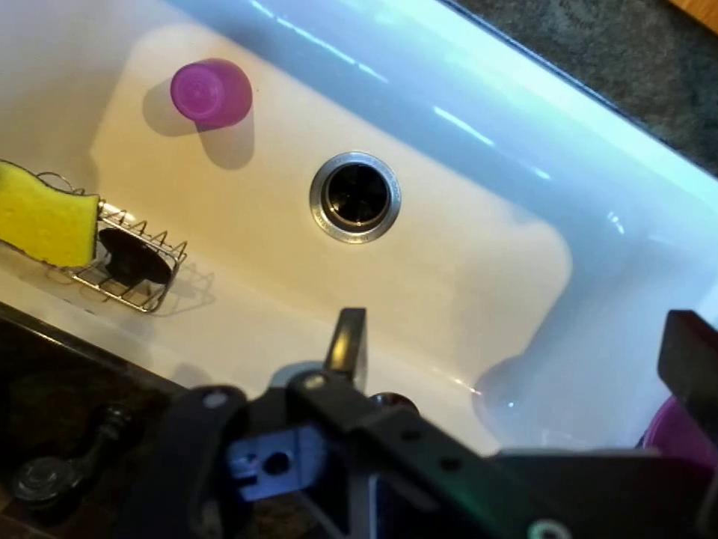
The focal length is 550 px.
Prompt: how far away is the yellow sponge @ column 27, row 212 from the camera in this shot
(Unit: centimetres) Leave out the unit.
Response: 52.5

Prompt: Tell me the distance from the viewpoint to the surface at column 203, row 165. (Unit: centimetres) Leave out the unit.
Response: 68.9

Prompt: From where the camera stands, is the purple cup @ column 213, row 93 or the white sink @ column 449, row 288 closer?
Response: purple cup

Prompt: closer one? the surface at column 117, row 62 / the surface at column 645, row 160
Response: surface at column 645, row 160

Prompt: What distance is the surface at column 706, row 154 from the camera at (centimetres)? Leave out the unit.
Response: 45.2

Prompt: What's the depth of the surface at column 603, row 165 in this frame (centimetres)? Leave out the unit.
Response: 60.8

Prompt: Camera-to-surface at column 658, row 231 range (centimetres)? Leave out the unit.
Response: 60.3

